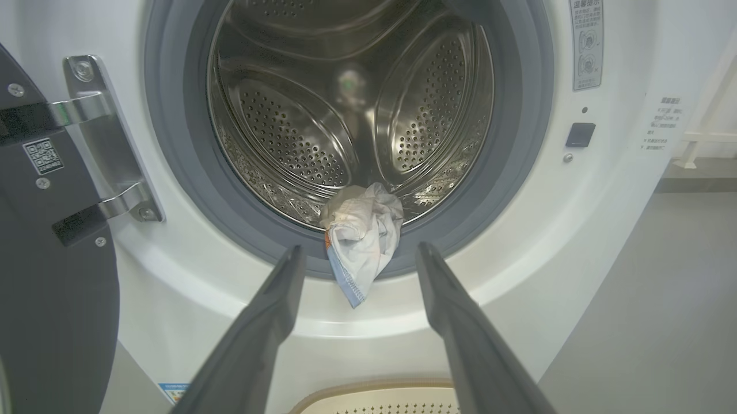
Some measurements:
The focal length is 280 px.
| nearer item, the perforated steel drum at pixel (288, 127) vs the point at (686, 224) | The perforated steel drum at pixel (288, 127) |
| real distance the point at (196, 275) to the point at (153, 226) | 2.6 in |
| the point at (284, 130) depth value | 22.6 in |
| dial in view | No |
